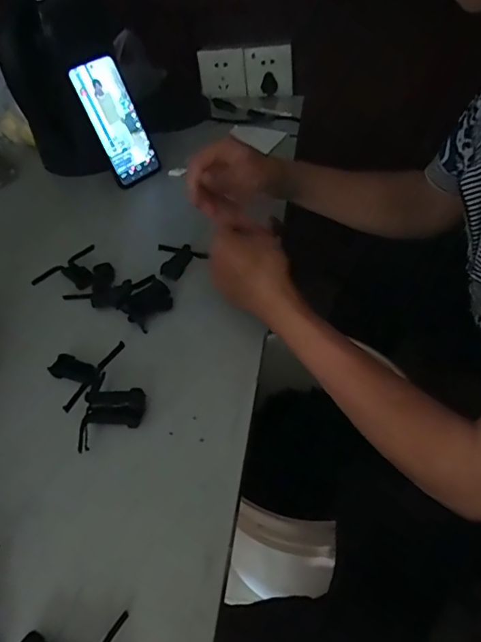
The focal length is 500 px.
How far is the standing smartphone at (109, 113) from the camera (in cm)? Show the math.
Edges: (88, 60), (144, 180)
Physical span across the line of sight ≈ 18.1 cm
Apparent span = √((144 − 88)² + (180 − 60)²) = 132 px
Distance from the camera = focal length × physical span ÷ apparent span = 500 × 18.1 ÷ 132 = 68.6 cm
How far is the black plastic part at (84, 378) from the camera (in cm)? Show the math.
Edges: (123, 342), (63, 409)
Physical span across the line of sight ≈ 8.2 cm
Apparent span = √((123 − 63)² + (409 − 342)²) = 90 px
Distance from the camera = focal length × physical span ÷ apparent span = 500 × 8.2 ÷ 90 = 45.6 cm
